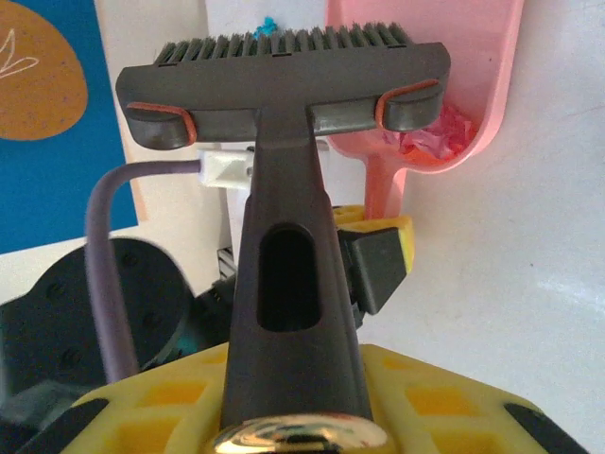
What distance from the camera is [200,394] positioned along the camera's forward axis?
7.0 centimetres

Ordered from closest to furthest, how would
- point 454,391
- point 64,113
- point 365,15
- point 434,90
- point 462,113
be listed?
point 454,391 → point 434,90 → point 462,113 → point 365,15 → point 64,113

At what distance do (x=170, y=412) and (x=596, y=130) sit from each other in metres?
0.21

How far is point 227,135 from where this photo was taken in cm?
14.0

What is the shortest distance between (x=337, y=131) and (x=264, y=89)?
0.104 ft

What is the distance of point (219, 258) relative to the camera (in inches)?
26.88

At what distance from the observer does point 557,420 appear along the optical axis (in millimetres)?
223

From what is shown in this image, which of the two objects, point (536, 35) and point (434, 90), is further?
point (536, 35)

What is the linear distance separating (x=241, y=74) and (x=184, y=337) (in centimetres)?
10.2

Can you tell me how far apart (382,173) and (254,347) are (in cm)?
20.9

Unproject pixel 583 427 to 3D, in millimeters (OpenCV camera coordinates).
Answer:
(162, 115, 212)

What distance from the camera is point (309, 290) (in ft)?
0.24

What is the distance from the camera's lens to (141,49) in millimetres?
528

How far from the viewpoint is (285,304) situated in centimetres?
7.2

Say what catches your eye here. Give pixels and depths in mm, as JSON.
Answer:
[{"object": "dark brush", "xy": [284, 79], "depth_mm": 140}]

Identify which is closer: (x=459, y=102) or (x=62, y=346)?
(x=62, y=346)

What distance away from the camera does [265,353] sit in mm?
62

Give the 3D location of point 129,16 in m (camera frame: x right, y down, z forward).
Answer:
(-0.237, -0.291, 0.509)
